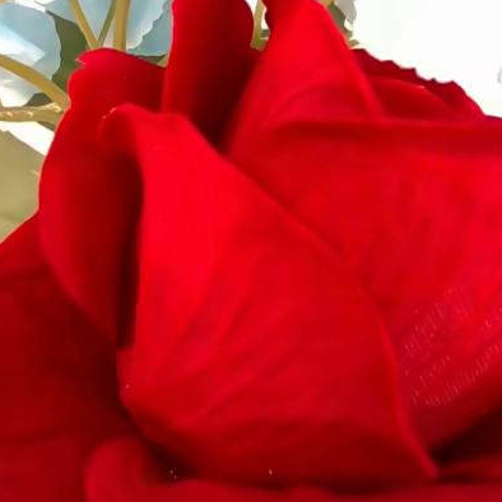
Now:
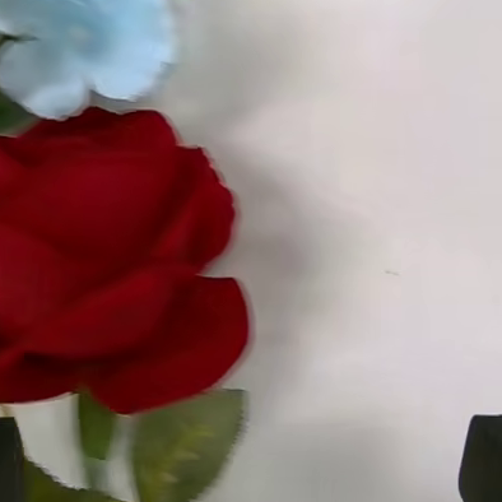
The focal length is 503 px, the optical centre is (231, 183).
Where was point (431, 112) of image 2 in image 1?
out of view
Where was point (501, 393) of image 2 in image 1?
out of view
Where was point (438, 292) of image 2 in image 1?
out of view
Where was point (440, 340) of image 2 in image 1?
out of view
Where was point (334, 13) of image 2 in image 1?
out of view
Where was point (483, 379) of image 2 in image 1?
out of view
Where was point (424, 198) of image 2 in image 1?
out of view
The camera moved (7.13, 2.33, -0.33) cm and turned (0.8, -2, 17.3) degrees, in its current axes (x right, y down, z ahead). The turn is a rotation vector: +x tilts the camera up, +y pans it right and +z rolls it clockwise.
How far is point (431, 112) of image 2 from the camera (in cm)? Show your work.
In image 1: out of view, so can't triangulate
Depth by eye ≈ 14.9 cm
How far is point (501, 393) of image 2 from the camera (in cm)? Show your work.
In image 1: out of view, so can't triangulate
Depth by eye ≈ 14.3 cm
